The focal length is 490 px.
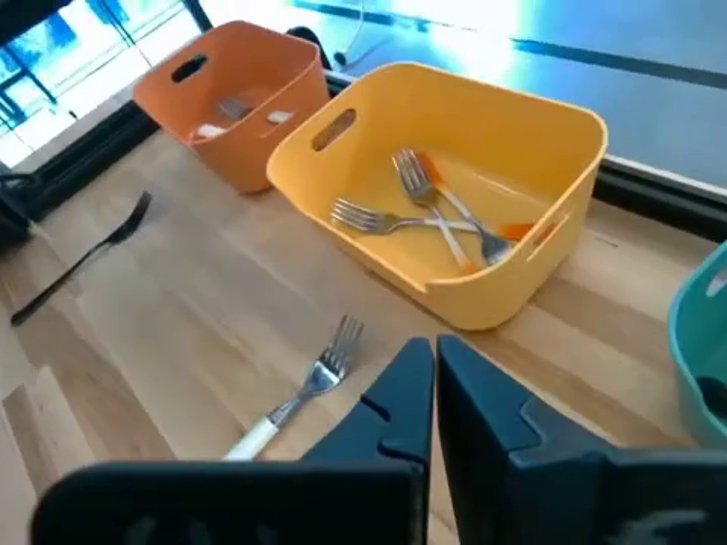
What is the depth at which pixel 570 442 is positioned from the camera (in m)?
0.059

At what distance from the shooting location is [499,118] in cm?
33.4

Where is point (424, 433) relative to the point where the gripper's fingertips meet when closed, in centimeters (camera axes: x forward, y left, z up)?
(-4.5, 0.7, -0.3)

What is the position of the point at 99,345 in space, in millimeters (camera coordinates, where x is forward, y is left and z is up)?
(419, 221, -62)

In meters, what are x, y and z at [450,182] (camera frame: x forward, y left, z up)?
(0.391, -0.070, 0.072)

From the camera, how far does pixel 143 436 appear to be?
34.8 cm

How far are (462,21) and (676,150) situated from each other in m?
1.228

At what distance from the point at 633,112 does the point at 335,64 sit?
4.499 ft

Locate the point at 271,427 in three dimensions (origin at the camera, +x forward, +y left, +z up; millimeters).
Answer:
(311, 57, -98)

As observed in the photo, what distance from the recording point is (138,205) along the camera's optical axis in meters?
0.525

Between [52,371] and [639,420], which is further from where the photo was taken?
[52,371]

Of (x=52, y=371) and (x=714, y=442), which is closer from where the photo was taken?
(x=714, y=442)

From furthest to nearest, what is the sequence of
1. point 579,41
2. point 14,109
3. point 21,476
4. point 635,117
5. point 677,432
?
point 14,109
point 579,41
point 635,117
point 21,476
point 677,432

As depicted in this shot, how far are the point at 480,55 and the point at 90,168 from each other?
1.826 metres

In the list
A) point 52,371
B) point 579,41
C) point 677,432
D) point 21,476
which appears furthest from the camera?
point 579,41

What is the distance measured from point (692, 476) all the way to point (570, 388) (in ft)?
0.847

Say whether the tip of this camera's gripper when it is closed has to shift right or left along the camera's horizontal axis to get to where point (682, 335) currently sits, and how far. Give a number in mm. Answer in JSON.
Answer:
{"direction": "right", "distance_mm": 123}

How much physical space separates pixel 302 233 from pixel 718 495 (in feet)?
1.306

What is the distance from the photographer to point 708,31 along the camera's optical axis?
1.665 metres

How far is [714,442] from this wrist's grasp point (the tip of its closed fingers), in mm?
179

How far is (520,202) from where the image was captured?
35.5 cm

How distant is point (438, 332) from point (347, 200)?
14.7cm

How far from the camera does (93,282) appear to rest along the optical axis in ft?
1.562

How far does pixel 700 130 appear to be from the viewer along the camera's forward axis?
142.7 centimetres

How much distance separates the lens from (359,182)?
0.415 meters

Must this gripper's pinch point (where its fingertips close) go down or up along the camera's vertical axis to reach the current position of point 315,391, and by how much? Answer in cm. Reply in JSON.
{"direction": "down", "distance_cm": 5.9}

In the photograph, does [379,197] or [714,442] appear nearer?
[714,442]
